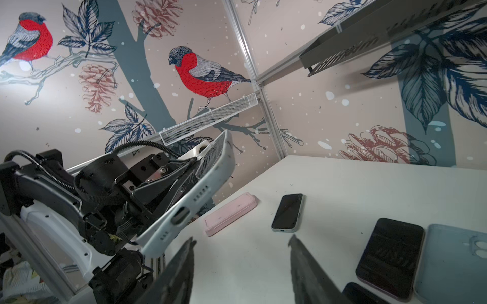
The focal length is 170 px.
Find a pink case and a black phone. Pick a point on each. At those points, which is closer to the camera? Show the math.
Pink case: pixel (219, 220), depth ~ 59.9 cm
Black phone: pixel (388, 264), depth ~ 29.4 cm
Depths: 29.4 < 59.9
Answer: black phone
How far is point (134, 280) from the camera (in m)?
0.419
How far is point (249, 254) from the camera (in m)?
0.444
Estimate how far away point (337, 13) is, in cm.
51.3
